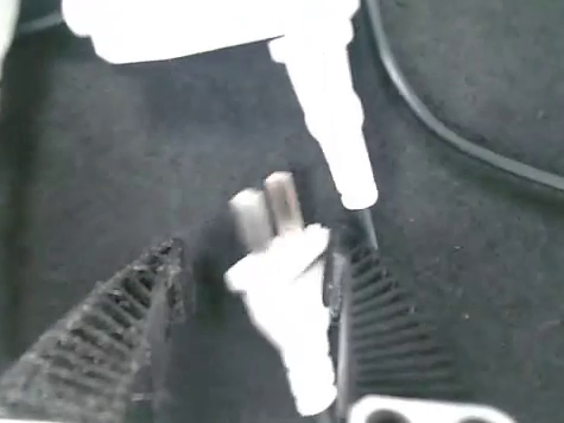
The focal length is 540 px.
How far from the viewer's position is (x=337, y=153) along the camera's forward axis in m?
0.11

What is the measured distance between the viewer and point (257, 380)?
13.4cm

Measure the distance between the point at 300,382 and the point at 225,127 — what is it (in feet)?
0.20

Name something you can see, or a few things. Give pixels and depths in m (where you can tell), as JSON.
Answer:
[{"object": "black cord", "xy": [449, 131]}, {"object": "small white plug", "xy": [286, 298], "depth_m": 0.122}]

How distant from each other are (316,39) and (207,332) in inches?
2.91

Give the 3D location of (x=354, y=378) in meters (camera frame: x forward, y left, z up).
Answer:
(0.089, -0.011, -0.027)

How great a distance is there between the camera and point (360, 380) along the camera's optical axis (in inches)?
3.51

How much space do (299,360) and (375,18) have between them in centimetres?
7.8

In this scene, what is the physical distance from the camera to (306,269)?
0.12 meters

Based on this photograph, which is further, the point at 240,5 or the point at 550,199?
the point at 550,199

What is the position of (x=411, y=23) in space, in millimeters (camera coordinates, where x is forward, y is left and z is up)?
(120, -28, 42)

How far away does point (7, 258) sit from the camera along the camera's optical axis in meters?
0.13

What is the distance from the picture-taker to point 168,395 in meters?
0.14

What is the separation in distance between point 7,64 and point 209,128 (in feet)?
0.16

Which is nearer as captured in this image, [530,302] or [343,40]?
[343,40]

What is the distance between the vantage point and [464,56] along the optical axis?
12.1 centimetres

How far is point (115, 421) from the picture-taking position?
0.262 feet
